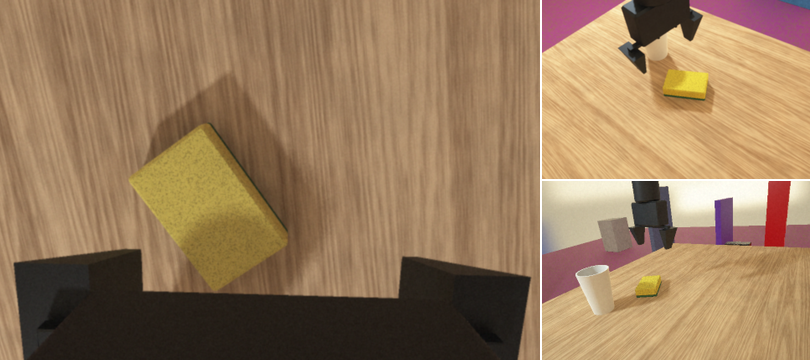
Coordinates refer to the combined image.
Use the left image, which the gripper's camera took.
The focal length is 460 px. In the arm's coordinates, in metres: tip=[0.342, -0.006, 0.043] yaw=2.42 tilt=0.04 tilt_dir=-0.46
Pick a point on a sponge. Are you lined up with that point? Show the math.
Sponge: pixel (210, 207)
Going straight down, the gripper lands at: (280, 196)
Offset right in the image ≈ -0.042 m
Offset up in the image ≈ -0.002 m
Image right, in the arm's axes = (cos(yaw), sin(yaw)) = (cos(2.42), sin(2.42)) = (-0.751, 0.661)
Image up, in the arm's axes = (-sin(yaw), cos(yaw)) = (-0.661, -0.751)
Move = offset right * image right + offset up * image up = -0.042 * (-0.751, 0.661) + (-0.002) * (-0.661, -0.751) = (0.033, -0.026) m
Target = tip + move = (0.342, -0.006) + (0.033, -0.026) = (0.375, -0.032) m
Distance to move = sqrt(0.033^2 + (-0.026)^2) = 0.042 m
Lined up (within 0.02 m)? 0.042 >= 0.02, so no
